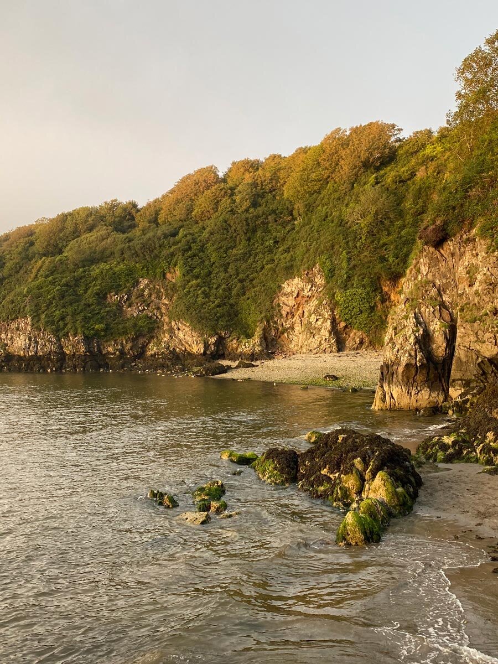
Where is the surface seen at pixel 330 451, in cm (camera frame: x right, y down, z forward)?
(350, 511, 2031)

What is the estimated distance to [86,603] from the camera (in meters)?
11.8

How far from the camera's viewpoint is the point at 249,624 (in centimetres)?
1045

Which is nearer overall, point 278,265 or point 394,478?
point 394,478

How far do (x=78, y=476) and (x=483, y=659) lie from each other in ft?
60.3

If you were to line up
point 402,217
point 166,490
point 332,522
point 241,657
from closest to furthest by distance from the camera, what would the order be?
point 241,657, point 332,522, point 166,490, point 402,217

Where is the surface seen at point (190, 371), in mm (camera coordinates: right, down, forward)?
(-7660, 5143, 61656)

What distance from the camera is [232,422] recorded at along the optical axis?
32.8 metres

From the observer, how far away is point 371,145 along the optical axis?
66.8 metres

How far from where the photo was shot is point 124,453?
26.0 metres

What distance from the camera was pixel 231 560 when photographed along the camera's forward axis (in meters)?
13.6

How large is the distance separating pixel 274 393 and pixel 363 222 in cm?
2577

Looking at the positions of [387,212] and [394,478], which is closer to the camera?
[394,478]

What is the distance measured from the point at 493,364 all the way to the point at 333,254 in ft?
115

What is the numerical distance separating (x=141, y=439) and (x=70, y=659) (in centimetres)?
1955

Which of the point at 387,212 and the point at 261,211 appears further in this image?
the point at 261,211

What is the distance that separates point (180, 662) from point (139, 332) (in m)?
65.9

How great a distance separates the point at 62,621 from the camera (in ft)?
36.3

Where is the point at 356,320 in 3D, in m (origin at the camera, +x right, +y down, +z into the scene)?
(12.61, -1.33, 55.56)

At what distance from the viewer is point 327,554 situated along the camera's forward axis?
1365cm

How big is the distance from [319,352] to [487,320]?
2914cm

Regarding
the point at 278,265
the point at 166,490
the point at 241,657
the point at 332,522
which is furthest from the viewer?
the point at 278,265

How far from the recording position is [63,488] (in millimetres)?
20625
